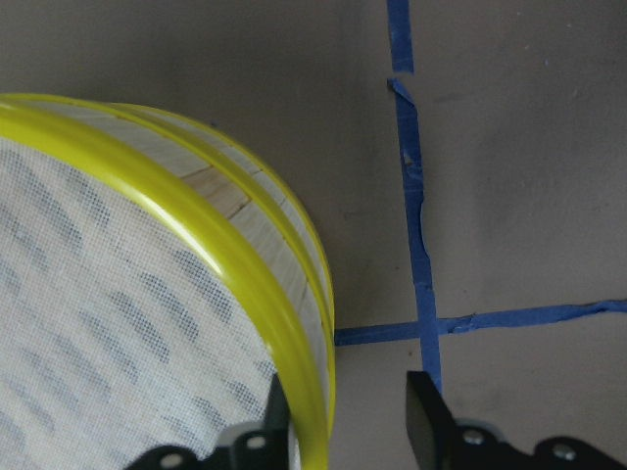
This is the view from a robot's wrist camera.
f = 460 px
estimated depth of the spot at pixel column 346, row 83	22 cm
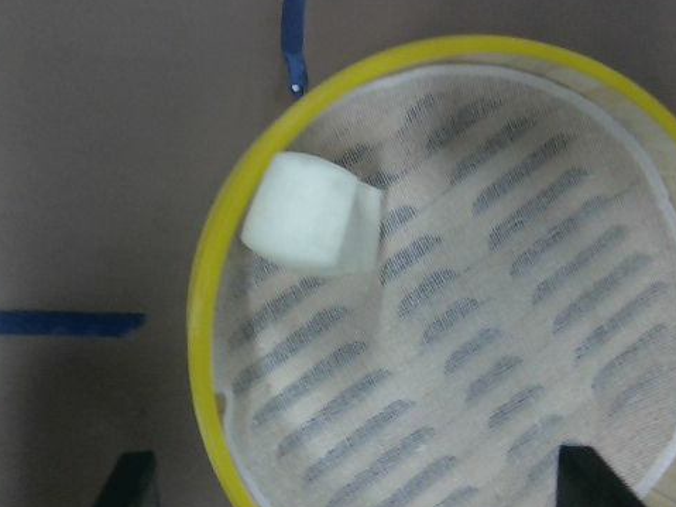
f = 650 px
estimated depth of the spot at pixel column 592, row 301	29 cm
